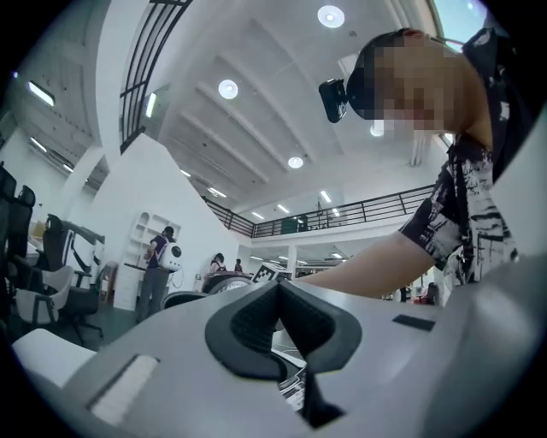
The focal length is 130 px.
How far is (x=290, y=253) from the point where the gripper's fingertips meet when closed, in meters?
5.030

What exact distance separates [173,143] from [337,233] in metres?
8.611

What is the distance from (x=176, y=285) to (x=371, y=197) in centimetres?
645.3

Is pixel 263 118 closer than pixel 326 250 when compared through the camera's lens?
Yes

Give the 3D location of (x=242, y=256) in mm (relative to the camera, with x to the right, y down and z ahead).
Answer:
(-1950, 2303, 7388)

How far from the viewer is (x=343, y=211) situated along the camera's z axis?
4.512m

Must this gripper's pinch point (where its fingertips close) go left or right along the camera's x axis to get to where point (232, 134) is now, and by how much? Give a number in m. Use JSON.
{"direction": "left", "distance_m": 1.909}

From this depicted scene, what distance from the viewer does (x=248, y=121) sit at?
14.857 ft

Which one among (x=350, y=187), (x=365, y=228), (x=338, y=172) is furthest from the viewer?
(x=338, y=172)

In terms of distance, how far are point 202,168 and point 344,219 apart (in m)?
7.817

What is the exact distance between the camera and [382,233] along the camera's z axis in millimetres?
3133

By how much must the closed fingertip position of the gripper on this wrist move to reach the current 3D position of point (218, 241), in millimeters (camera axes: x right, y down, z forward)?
(-1695, 665, 3522)

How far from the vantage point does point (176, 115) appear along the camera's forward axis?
12.431 feet

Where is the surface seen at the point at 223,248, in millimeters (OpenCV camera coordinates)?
(-1582, 951, 3753)

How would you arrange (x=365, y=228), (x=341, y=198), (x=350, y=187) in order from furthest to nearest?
(x=341, y=198) → (x=350, y=187) → (x=365, y=228)

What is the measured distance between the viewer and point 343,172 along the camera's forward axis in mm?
5134

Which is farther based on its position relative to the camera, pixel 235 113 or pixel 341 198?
pixel 341 198

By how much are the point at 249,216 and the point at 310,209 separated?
15.759 ft

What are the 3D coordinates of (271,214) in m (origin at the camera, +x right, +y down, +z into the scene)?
(-0.283, -0.248, 9.725)

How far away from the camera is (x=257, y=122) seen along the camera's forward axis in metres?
4.586

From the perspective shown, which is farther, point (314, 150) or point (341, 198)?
point (341, 198)

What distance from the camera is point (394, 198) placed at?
3.385m

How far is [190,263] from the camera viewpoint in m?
2.780

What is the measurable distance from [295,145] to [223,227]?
4668 mm

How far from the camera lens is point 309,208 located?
331.68 inches

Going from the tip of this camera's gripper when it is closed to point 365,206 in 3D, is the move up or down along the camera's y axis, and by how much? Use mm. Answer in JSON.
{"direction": "up", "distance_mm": 435}

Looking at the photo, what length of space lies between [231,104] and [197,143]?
260.7cm
